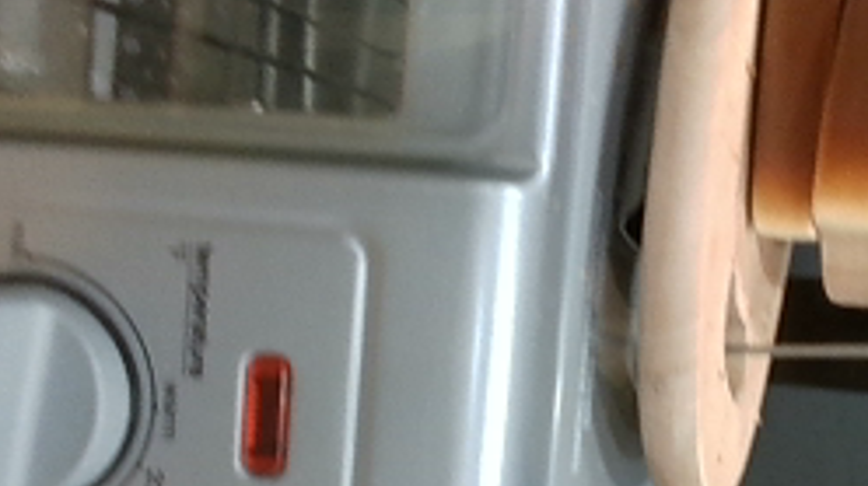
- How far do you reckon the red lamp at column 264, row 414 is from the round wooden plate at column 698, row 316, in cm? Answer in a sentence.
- In the real scene, the red lamp and the round wooden plate are separated by 7.1 cm, point to point.
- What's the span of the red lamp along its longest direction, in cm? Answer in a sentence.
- The longest visible dimension of the red lamp is 1.9 cm.
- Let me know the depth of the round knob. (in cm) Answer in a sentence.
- From the viewpoint of this photo, the round knob is 15.7 cm away.
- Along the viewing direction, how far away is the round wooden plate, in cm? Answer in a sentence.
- The round wooden plate sits 17.4 cm from the camera.
